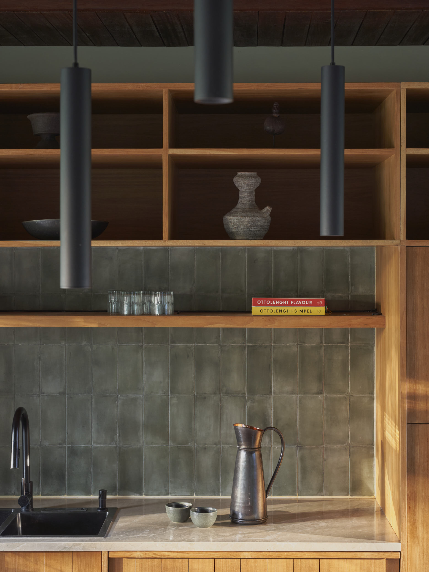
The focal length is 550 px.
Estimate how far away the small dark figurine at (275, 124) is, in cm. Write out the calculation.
Opposite edges: (277, 102), (273, 147)
Actual size: about 18.0 cm
Apparent size = sqrt((277 - 273)^2 + (147 - 102)^2) = 45 px
Depth = focal length * actual size / apparent size = 550 * 18.0 / 45 = 220.0 cm
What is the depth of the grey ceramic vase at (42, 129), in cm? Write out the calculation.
Opposite edges: (43, 112), (43, 148)
Actual size: about 14.1 cm
Apparent size = 148 - 112 = 36 px
Depth = focal length * actual size / apparent size = 550 * 14.1 / 36 = 215.4 cm
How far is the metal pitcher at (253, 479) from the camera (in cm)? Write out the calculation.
Opposite edges: (258, 427), (253, 524)
Actual size: about 37.7 cm
Apparent size = sqrt((258 - 253)^2 + (524 - 427)^2) = 97 px
Depth = focal length * actual size / apparent size = 550 * 37.7 / 97 = 213.8 cm
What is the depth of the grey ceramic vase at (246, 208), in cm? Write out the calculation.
Opposite edges: (247, 171), (247, 239)
Actual size: about 26.4 cm
Apparent size = 239 - 171 = 68 px
Depth = focal length * actual size / apparent size = 550 * 26.4 / 68 = 213.5 cm
